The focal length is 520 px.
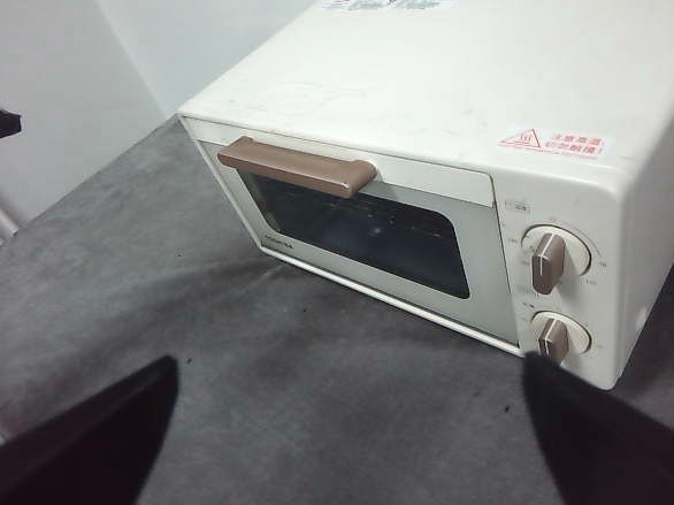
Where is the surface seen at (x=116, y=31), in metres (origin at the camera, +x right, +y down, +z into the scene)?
(-0.608, -0.611, 1.447)

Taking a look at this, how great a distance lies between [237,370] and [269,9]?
809 millimetres

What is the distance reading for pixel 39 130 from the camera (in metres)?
1.387

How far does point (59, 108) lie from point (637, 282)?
149.0cm

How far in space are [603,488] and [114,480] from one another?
0.087m

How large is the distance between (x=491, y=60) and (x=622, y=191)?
0.148 metres

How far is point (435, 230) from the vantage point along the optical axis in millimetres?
393

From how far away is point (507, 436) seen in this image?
0.369 meters

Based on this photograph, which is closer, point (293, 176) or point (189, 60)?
point (293, 176)

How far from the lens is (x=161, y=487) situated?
1.405 feet

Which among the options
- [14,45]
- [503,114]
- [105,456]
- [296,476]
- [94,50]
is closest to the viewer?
[105,456]

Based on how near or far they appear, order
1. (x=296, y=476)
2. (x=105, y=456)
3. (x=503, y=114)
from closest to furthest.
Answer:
(x=105, y=456) → (x=503, y=114) → (x=296, y=476)

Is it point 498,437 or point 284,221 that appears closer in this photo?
point 498,437

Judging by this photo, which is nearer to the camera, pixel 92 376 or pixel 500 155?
pixel 500 155

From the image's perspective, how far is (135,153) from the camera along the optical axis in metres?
0.891

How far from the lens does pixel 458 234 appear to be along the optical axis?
1.072 feet

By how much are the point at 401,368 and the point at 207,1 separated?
1013 millimetres

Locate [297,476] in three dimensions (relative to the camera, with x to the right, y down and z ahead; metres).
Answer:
(-0.030, 0.170, 0.398)

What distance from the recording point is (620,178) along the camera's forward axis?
23.2 cm

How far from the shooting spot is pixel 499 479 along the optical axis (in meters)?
0.351

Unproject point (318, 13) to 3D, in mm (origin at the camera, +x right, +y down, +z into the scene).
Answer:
(-18, -233, 503)

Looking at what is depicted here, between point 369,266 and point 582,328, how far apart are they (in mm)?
184

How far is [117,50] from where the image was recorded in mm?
1472
